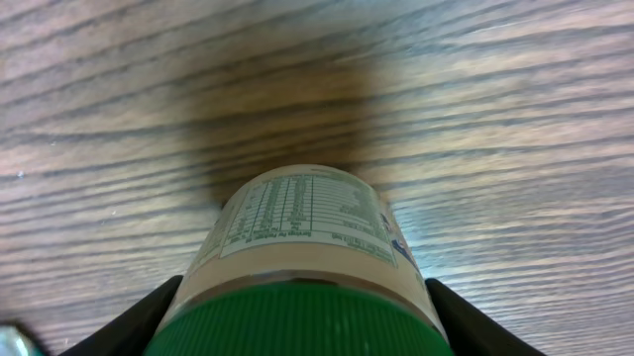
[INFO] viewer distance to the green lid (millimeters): 54
